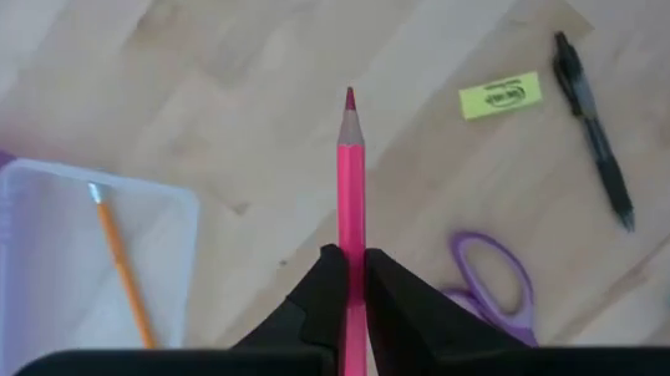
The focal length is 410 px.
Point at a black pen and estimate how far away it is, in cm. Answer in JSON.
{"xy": [567, 64], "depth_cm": 25.4}
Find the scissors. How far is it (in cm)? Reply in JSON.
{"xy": [475, 299], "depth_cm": 28.8}
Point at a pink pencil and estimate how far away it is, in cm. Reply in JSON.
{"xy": [350, 152], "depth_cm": 9.8}
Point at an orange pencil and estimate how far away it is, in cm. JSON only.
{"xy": [107, 219], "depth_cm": 29.6}
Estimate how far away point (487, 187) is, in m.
0.28
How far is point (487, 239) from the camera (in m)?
0.28
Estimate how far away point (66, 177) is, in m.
0.30
